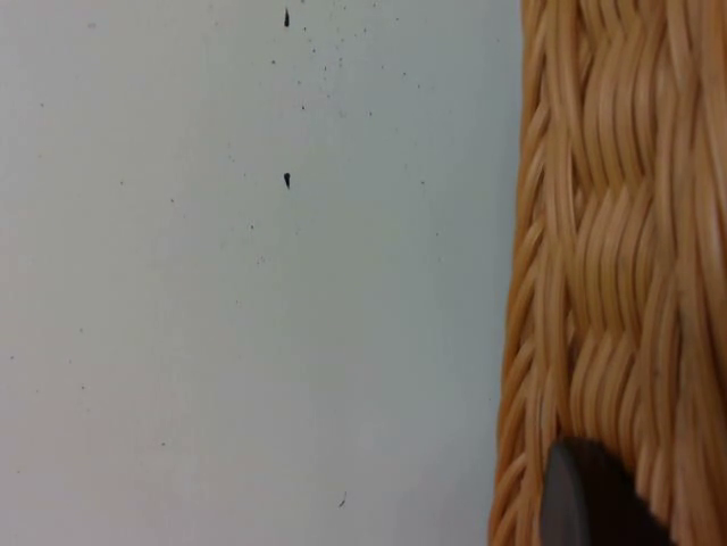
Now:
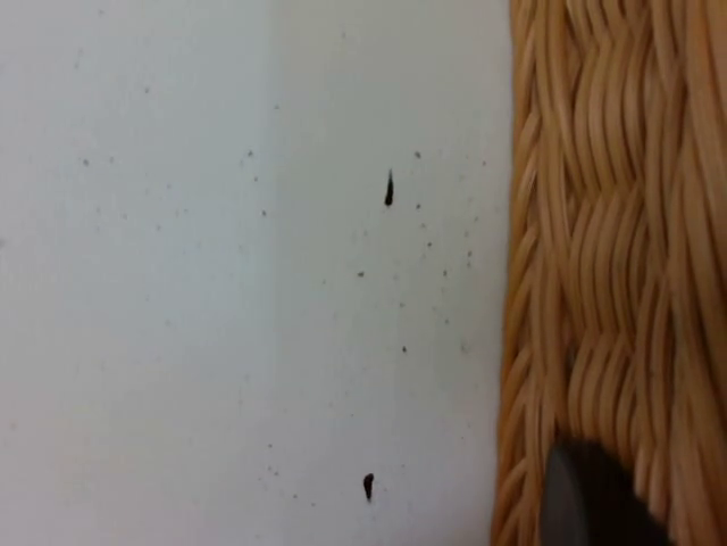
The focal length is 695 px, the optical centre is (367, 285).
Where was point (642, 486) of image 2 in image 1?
on the gripper
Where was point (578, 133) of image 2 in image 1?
moved
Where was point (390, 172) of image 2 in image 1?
[283, 5]
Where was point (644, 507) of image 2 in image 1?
on the gripper
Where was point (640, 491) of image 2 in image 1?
on the gripper
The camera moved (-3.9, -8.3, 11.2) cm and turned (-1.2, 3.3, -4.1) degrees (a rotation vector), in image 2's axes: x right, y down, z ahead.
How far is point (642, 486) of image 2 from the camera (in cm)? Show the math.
In image 1: it moves with the camera, so can't triangulate
Estimated depth ~ 9.1 cm
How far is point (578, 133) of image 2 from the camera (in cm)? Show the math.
In image 1: it moved, so can't triangulate
Estimated depth ~ 11.3 cm
